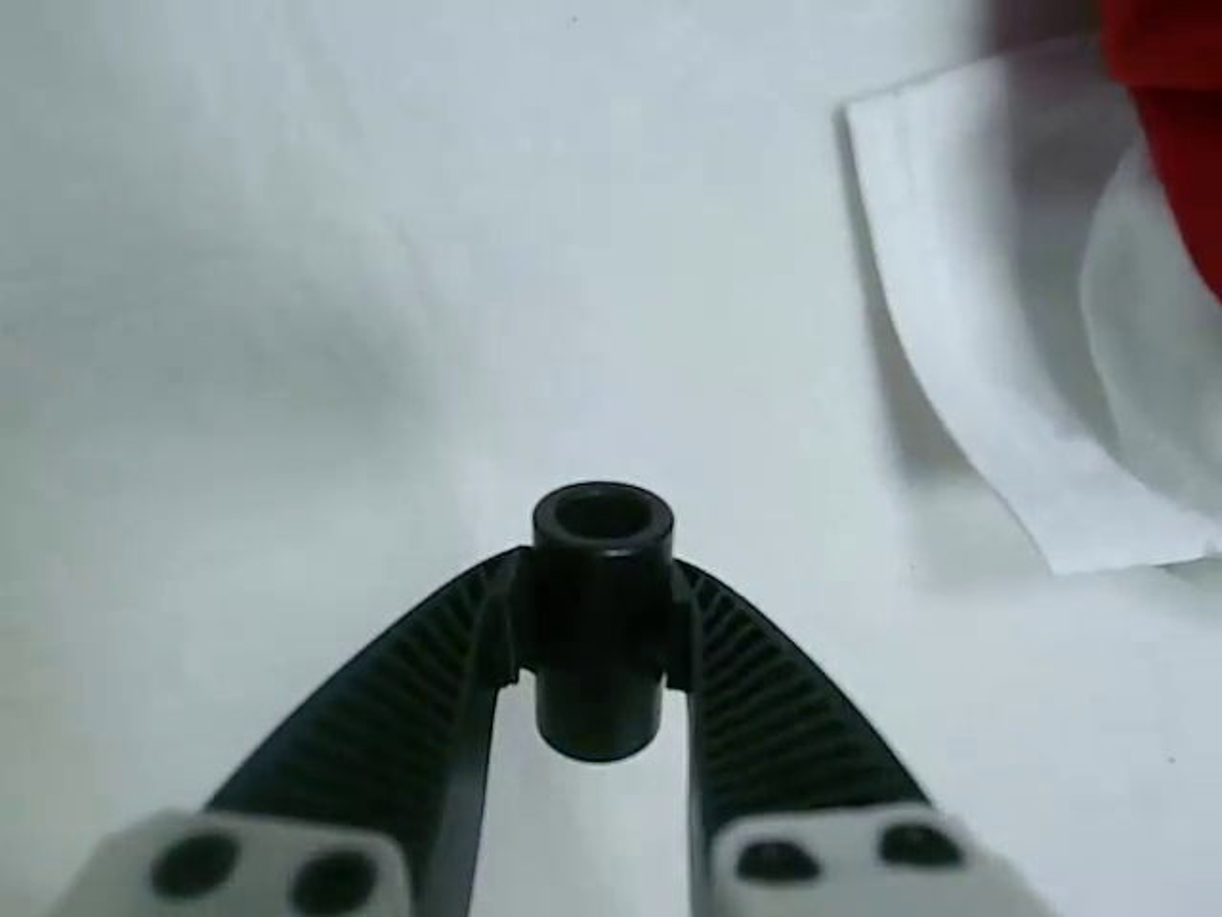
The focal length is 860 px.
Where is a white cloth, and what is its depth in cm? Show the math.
Position in the image: (986, 161)
Endpoints: (980, 64), (1086, 570)
Size in the image = √((1086 − 980)² + (570 − 64)²) = 517 px
Real size ≈ 10.9 cm
Distance from the camera = focal length × real size ÷ size in the image = 860 × 10.9 ÷ 517 = 18.1 cm
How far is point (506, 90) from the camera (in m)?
0.177
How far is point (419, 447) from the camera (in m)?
0.203
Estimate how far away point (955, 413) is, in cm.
19.1
